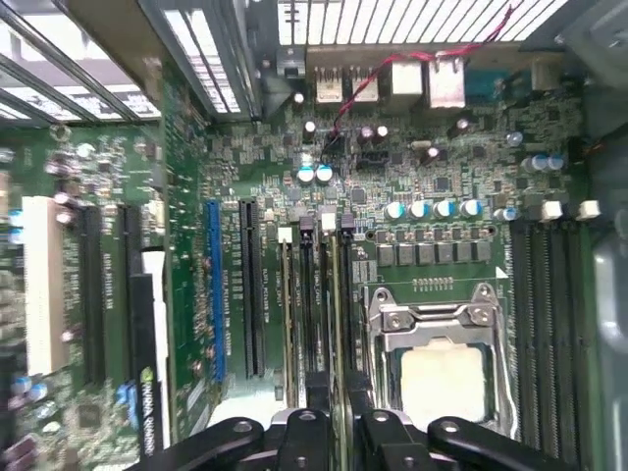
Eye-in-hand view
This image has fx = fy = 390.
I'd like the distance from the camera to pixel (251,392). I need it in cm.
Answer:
Roughly 20.2 cm.
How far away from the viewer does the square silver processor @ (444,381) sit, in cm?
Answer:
Roughly 20.0 cm.
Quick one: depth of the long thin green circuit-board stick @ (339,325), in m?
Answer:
Roughly 0.198 m.
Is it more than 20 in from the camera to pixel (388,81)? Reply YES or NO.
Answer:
NO.
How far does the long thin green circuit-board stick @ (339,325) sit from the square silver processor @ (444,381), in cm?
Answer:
Roughly 6.2 cm.
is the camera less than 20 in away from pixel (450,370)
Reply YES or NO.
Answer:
YES.
